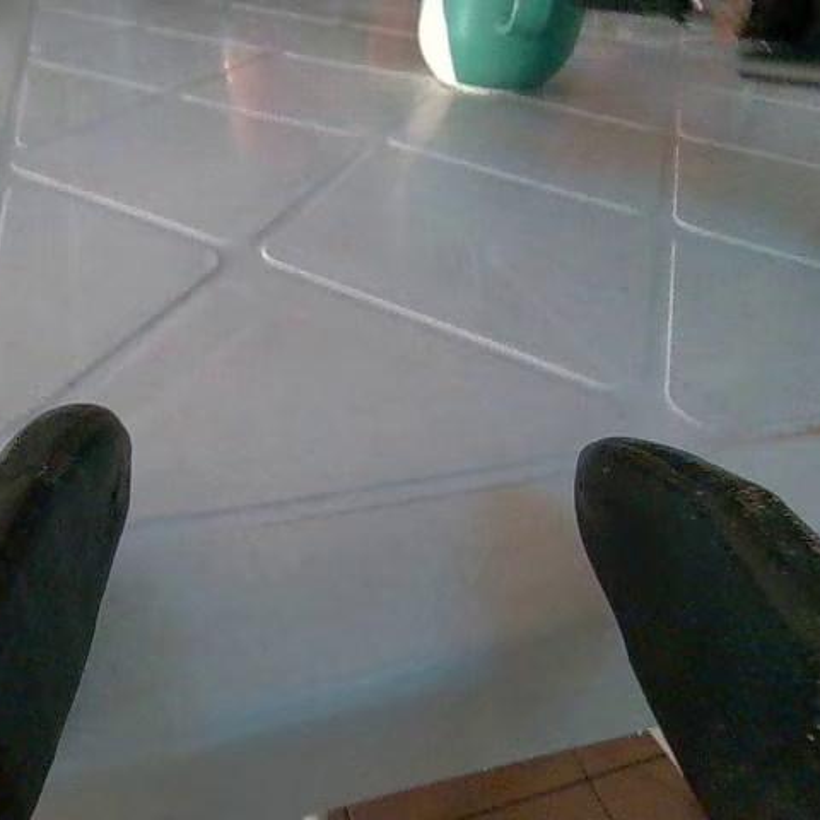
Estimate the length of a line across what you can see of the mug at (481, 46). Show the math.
Real size: about 7.1 cm
Endpoints: (419, 46), (573, 46)
Size in the image = 573 - 419 = 154 px
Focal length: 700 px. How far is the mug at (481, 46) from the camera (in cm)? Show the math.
Depth = focal length * real size / size in the image = 700 * 7.1 / 154 = 32.3 cm
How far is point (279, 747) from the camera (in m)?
0.090
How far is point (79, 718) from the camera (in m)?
0.086
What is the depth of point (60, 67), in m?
0.337
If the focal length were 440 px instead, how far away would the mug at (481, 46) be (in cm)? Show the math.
Depth = focal length * real size / size in the image = 440 * 7.1 / 154 = 20.3 cm
